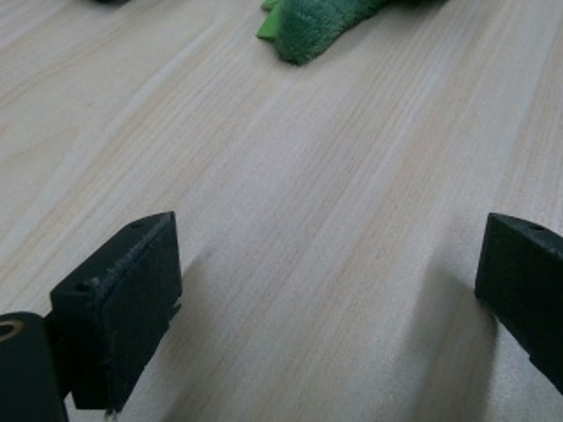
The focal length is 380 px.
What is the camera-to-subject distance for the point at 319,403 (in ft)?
0.296

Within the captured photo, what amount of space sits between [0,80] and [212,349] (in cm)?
12.9

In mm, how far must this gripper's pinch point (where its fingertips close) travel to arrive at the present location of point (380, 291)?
22

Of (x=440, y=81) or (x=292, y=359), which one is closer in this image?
(x=292, y=359)

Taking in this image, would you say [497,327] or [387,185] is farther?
[387,185]

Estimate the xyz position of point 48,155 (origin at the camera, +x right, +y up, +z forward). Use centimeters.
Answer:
(-7.6, 1.8, 12.7)

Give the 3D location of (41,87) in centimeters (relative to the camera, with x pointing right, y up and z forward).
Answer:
(-8.7, 4.5, 14.2)

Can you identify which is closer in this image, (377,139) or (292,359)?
(292,359)

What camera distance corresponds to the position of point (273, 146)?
0.126 metres

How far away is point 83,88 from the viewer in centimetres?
14.1

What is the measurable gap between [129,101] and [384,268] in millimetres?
104

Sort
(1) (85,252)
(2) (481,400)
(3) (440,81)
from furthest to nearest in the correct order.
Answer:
1. (3) (440,81)
2. (1) (85,252)
3. (2) (481,400)

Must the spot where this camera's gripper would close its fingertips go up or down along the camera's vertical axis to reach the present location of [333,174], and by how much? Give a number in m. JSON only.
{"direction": "up", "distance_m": 0.019}

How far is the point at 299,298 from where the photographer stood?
0.336ft

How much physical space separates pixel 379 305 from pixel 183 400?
5.4 centimetres

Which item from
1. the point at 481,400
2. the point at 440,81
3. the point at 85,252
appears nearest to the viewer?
the point at 481,400

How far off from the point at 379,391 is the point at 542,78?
128 mm

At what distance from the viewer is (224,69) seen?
5.66 inches

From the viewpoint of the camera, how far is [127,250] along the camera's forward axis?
7.0cm

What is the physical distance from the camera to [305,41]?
13.7 centimetres

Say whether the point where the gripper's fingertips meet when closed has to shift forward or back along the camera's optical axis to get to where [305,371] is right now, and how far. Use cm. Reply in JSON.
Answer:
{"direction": "back", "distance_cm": 2.0}

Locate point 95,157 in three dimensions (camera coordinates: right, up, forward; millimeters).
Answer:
(-60, 17, 126)

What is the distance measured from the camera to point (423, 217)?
0.369 feet

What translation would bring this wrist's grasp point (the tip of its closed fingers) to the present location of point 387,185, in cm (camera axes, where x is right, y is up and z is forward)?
(1.9, 1.5, 0.5)

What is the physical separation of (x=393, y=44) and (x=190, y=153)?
3.56 inches

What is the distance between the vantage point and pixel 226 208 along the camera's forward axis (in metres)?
0.116
